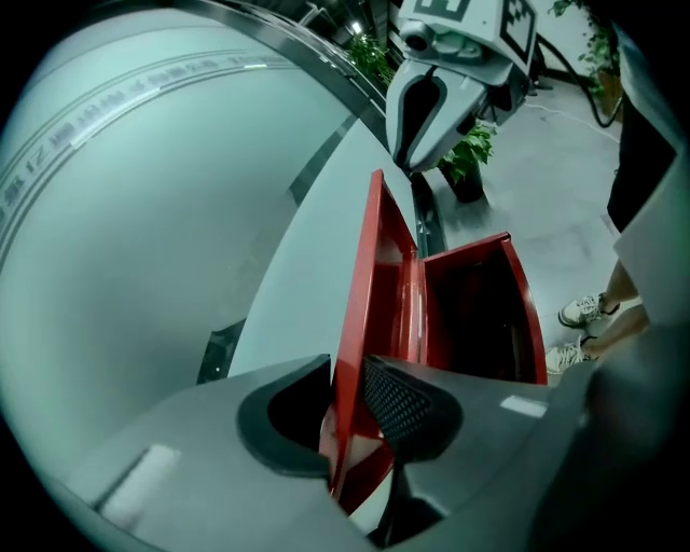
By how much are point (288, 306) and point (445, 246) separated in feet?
3.27

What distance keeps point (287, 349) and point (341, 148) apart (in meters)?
0.68

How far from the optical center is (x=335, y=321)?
0.34 meters

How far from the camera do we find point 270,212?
0.951 ft

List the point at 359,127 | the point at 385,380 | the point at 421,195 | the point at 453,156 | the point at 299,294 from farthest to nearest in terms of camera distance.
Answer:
the point at 421,195, the point at 359,127, the point at 453,156, the point at 299,294, the point at 385,380

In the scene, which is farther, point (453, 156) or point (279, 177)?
point (453, 156)

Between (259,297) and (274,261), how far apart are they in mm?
69

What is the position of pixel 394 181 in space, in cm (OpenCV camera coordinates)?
(28.2, -53.9, 84.4)

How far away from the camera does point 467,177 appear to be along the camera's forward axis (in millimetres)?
751

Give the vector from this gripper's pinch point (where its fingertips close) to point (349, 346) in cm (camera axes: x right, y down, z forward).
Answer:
(-0.5, -0.1, 0.2)

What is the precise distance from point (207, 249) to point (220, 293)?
0.232 feet

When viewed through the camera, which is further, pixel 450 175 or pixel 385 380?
pixel 450 175

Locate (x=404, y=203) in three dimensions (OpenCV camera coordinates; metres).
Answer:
(0.346, -0.416, 0.867)

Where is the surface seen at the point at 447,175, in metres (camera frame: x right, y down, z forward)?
(0.620, -0.603, 0.796)

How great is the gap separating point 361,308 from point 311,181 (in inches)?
15.34

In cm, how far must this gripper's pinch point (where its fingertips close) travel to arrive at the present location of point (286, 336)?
19.4

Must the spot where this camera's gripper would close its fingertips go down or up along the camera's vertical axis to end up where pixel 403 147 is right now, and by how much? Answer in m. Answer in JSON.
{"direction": "up", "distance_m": 0.177}

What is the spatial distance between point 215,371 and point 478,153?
115.6 cm

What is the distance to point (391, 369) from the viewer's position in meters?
0.08

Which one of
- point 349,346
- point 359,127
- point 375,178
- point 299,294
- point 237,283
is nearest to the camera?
point 349,346

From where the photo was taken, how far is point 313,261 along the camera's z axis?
1.108ft

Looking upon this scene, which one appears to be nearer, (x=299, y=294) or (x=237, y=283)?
(x=237, y=283)

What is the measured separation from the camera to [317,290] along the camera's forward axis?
0.33 meters

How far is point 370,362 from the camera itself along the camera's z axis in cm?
9.9

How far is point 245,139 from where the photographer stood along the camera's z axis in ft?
0.88

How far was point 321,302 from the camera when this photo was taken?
32.9cm

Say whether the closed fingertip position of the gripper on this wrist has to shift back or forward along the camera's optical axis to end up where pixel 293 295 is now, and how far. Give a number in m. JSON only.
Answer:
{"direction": "forward", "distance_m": 0.180}
